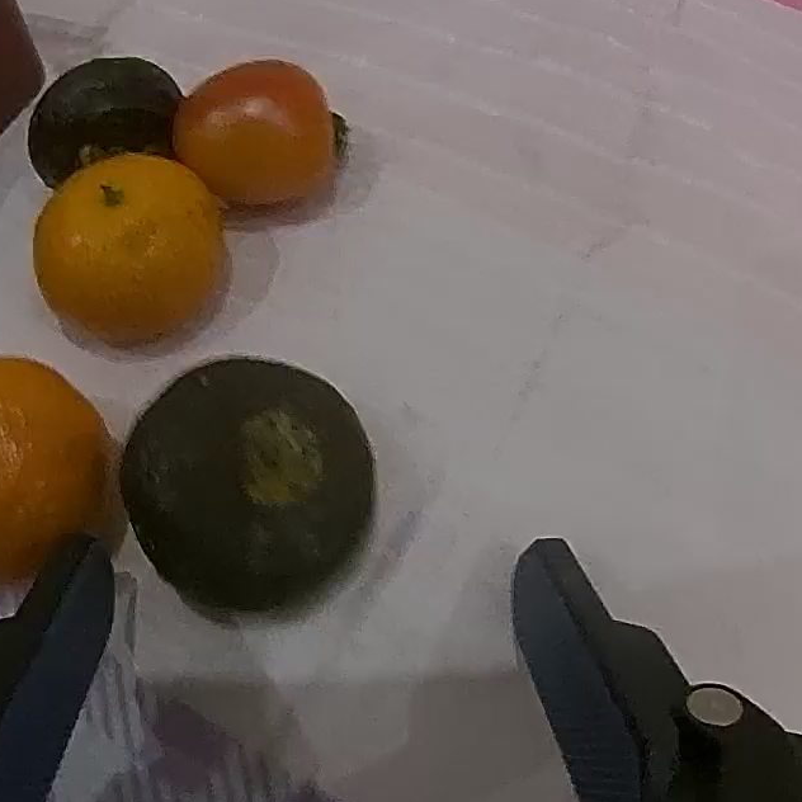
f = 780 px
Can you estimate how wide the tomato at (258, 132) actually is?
around 33 millimeters

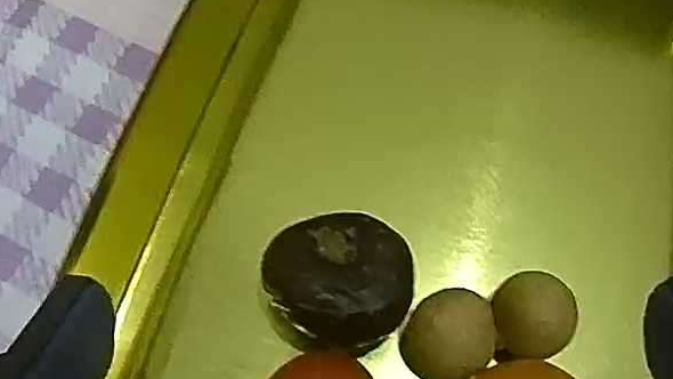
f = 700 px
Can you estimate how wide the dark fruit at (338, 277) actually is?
around 38 millimeters

